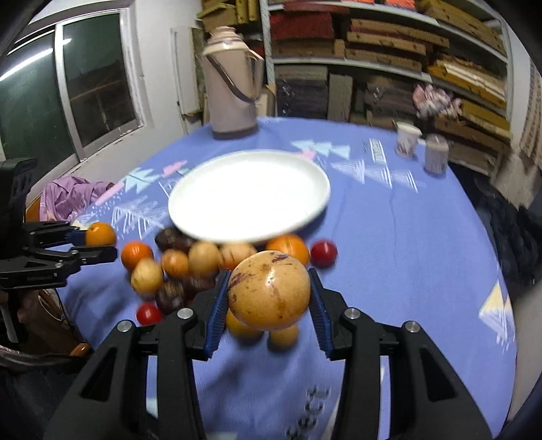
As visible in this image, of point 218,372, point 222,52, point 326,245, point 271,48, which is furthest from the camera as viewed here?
point 271,48

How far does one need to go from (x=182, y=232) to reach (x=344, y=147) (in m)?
0.456

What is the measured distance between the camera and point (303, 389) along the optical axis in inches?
5.21

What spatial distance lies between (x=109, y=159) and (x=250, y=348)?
1466 mm

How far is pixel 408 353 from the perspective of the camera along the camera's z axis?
4.7cm

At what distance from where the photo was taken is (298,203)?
1.044 ft

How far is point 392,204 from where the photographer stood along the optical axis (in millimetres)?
311

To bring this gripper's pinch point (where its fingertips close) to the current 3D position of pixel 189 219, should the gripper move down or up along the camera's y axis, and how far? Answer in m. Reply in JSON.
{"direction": "up", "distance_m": 0.042}

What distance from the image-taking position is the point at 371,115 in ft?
3.834

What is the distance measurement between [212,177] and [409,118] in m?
1.396

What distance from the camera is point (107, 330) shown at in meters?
0.168

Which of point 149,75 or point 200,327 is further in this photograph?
point 149,75

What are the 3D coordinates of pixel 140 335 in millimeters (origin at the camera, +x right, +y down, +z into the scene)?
(-50, 45, 62)

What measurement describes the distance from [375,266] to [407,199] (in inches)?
7.32

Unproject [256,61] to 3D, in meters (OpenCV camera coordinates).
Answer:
(-0.031, -0.474, 0.475)

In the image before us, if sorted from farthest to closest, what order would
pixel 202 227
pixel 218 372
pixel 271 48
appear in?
pixel 271 48 → pixel 202 227 → pixel 218 372

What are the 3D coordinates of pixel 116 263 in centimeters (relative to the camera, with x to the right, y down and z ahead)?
(-23.3, 6.2, 25.4)

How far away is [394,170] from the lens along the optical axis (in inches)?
15.90

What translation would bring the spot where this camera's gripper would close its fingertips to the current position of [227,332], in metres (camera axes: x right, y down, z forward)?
(-0.041, 0.071, 0.052)

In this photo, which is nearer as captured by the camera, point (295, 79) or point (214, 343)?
point (214, 343)

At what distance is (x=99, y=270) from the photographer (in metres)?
0.242

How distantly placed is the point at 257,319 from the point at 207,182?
0.337 metres

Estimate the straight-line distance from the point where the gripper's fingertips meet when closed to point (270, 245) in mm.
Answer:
95

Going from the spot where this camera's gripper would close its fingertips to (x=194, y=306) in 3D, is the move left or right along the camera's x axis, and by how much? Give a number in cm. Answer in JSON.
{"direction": "left", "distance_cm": 3.3}

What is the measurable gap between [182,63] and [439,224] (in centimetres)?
188.4

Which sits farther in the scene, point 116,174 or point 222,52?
point 116,174

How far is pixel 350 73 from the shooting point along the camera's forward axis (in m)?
1.093
